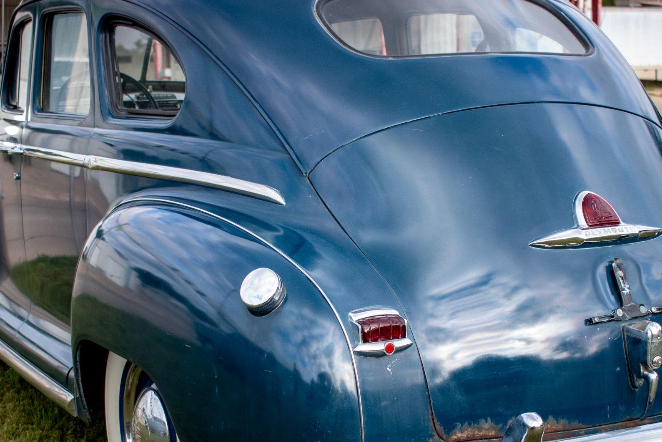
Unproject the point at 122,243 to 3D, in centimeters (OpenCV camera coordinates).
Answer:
(-60, 7, 253)

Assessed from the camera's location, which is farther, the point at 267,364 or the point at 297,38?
the point at 297,38

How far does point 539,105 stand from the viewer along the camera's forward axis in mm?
2546

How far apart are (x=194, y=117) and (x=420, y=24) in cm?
85

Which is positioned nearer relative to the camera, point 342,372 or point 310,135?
point 342,372

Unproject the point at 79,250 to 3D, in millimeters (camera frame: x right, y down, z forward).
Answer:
(-922, 111, 3257)

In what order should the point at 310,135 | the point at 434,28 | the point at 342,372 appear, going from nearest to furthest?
the point at 342,372, the point at 310,135, the point at 434,28

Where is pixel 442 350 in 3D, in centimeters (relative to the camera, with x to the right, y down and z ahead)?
(27, 32, 210)

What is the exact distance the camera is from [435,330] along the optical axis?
2118mm

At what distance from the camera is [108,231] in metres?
2.64

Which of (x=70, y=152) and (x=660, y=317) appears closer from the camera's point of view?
(x=660, y=317)

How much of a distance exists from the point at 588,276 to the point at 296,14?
122 centimetres

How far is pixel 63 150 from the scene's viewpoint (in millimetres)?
3420

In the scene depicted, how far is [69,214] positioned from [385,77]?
1.45 metres

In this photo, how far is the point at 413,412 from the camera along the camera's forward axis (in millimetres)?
2051

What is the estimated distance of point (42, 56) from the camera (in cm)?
384

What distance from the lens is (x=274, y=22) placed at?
8.96ft

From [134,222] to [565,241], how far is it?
1.23 m

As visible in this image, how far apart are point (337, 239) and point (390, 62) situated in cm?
64

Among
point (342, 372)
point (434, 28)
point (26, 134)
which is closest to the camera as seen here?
point (342, 372)

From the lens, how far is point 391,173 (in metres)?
2.35

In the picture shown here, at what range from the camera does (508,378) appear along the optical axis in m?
2.13

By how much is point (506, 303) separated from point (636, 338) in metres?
0.36
